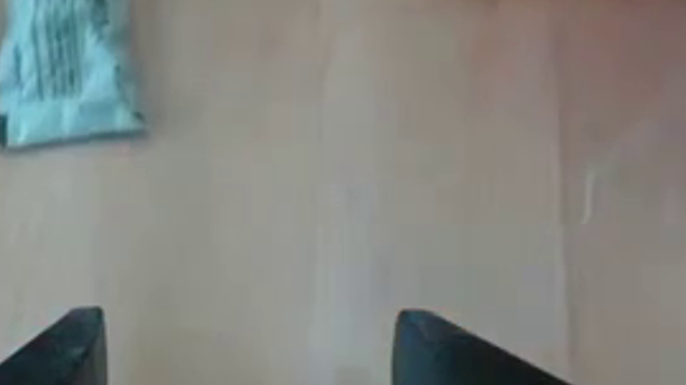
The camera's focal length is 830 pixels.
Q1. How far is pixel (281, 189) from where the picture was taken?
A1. 15 cm

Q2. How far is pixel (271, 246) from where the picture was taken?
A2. 14 cm

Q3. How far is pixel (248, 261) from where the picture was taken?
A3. 14 cm

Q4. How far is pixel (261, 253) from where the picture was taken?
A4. 14 cm

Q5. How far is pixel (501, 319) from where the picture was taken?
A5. 15 cm

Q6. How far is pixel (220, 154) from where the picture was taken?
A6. 15 cm

